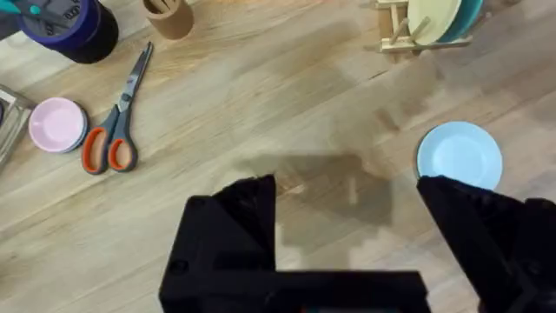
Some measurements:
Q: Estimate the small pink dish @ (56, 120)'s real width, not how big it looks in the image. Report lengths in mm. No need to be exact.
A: 81
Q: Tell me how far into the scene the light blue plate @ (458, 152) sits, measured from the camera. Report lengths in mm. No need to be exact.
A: 441
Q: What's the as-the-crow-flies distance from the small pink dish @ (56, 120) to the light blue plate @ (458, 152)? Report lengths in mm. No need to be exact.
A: 578
